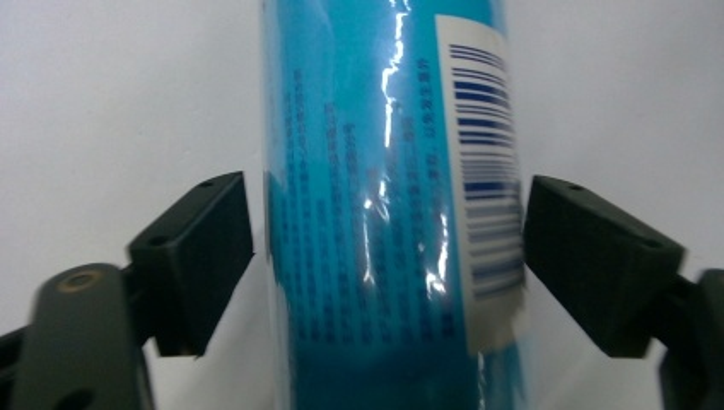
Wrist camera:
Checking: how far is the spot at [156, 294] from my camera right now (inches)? 2.8 inches
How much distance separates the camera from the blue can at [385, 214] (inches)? 3.1 inches
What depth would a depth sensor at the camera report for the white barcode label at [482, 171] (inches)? 3.4 inches
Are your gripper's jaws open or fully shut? They are open, with one on each side of the wrapped item.
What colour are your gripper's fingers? Black.
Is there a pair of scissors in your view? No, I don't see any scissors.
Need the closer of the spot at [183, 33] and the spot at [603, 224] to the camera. The spot at [603, 224]
